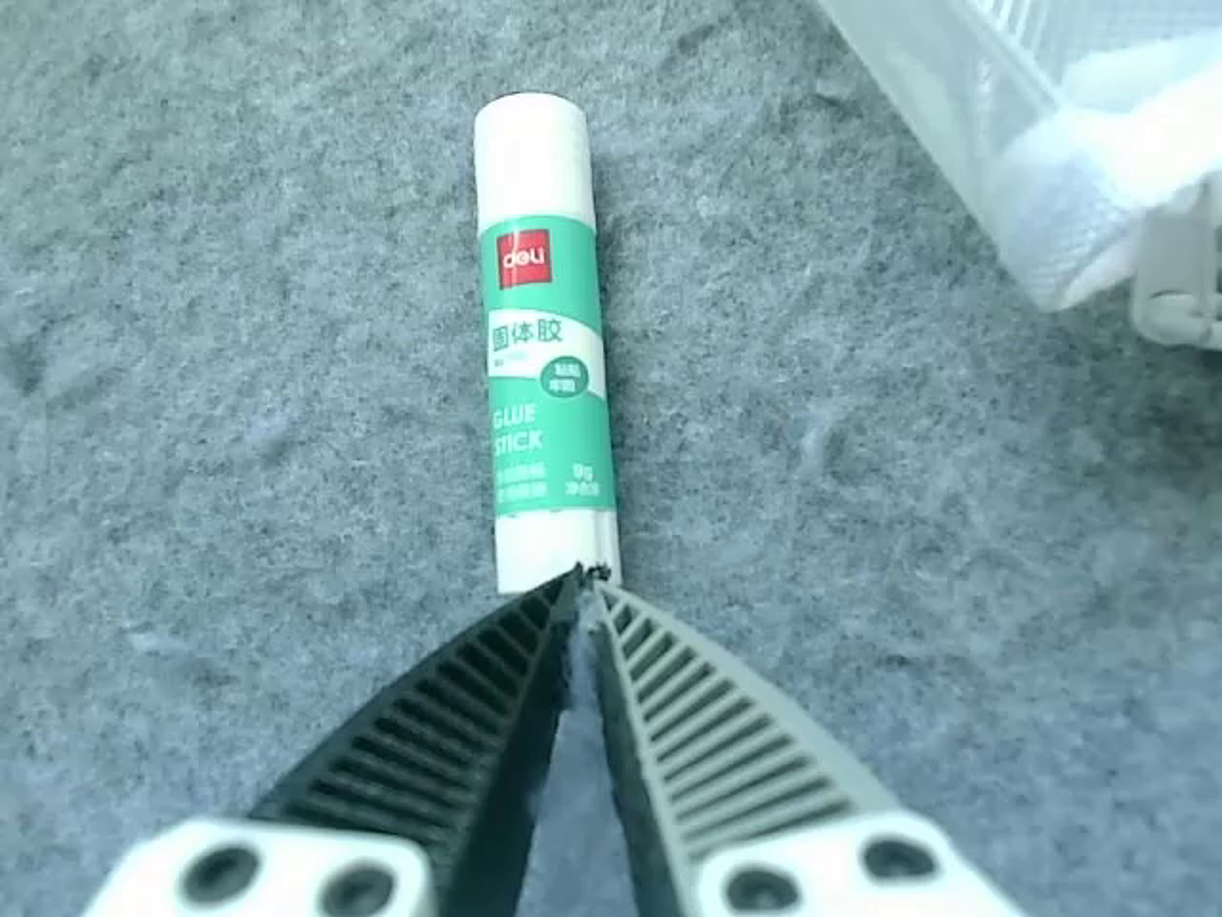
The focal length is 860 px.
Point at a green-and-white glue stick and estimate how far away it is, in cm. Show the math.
Position in the image: (554, 469)
Endpoints: (524, 94), (559, 574)
Apparent size = sqrt((559 - 524)^2 + (574 - 94)^2) = 481 px
Physical size ≈ 7.9 cm
Depth = focal length * physical size / apparent size = 860 * 7.9 / 481 = 14.1 cm
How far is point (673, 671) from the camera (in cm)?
10.9
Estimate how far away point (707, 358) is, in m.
0.147
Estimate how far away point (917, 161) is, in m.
0.142
